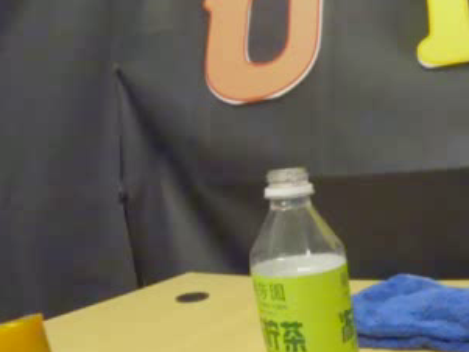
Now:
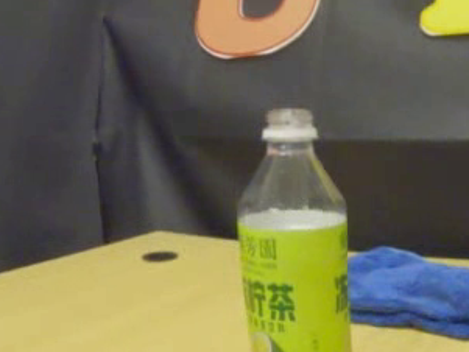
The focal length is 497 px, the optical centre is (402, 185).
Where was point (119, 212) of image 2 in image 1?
[150, 258]
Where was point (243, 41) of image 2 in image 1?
[252, 86]
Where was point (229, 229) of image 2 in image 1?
[248, 273]
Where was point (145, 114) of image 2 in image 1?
[166, 159]
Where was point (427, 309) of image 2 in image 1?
[440, 331]
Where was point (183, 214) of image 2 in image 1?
[211, 255]
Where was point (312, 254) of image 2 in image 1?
[317, 294]
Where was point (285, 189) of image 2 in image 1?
[289, 238]
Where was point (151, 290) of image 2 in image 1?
[186, 328]
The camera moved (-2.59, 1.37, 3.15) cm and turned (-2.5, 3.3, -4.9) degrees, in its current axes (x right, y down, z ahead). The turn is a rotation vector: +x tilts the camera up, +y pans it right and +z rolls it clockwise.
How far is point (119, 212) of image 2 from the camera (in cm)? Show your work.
In image 1: (150, 258)
Lens distortion: too large to triangulate
Depth ~ 94.7 cm
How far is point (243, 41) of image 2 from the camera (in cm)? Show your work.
In image 1: (252, 86)
Lens distortion: too large to triangulate
Depth ~ 80.5 cm
